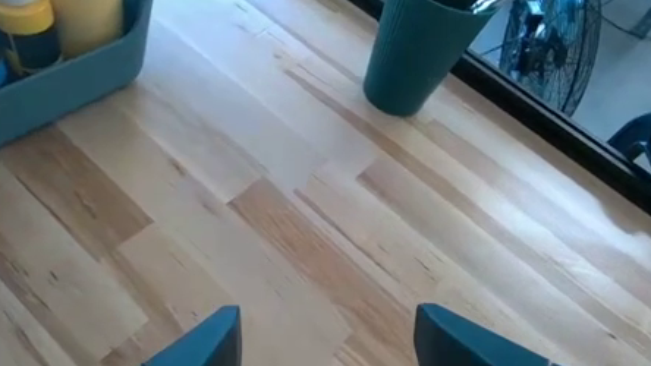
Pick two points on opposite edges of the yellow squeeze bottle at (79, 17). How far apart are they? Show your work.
Physical size ~ 4.1 cm
Opposite edges: (56, 17), (122, 17)
Size in the image = 122 - 56 = 66 px
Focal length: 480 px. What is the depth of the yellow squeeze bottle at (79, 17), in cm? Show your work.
Depth = focal length * physical size / size in the image = 480 * 4.1 / 66 = 29.8 cm
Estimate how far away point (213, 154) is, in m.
0.341
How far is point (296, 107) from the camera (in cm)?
38.5
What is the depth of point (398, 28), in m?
0.341
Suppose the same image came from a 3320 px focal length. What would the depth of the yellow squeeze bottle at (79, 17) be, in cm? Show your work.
Depth = focal length * physical size / size in the image = 3320 * 4.1 / 66 = 206.2 cm
